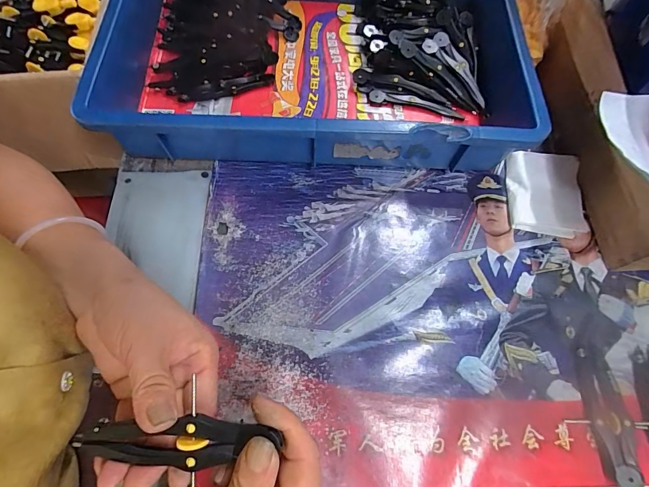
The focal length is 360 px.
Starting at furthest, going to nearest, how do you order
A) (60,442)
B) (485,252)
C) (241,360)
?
(485,252) > (241,360) > (60,442)

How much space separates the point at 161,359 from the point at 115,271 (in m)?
0.074

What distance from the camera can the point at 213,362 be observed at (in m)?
0.242

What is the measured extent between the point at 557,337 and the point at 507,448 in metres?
0.110

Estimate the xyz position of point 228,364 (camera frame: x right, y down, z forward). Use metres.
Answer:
(-0.085, 0.107, 0.316)

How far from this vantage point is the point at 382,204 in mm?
381

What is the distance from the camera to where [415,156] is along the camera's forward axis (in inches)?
14.69

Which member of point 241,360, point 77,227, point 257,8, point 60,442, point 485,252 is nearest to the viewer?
point 60,442

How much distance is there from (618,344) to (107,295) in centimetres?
42.8

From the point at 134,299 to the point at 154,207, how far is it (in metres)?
0.156

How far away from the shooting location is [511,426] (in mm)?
306

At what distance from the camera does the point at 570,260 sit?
363 mm

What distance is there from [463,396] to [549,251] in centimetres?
17.3

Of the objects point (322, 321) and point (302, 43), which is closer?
point (322, 321)

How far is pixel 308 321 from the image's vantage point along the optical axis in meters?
0.332

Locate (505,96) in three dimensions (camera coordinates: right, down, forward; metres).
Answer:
(0.208, -0.168, 0.410)

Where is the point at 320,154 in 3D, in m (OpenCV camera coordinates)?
(-0.004, -0.090, 0.364)

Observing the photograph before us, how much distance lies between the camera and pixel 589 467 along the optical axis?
0.295 m

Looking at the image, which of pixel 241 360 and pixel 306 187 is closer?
pixel 241 360

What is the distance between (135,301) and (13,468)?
0.337 ft

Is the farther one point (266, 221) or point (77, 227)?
point (266, 221)

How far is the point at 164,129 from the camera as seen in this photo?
1.048 feet

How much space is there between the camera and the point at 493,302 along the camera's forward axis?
0.345 meters
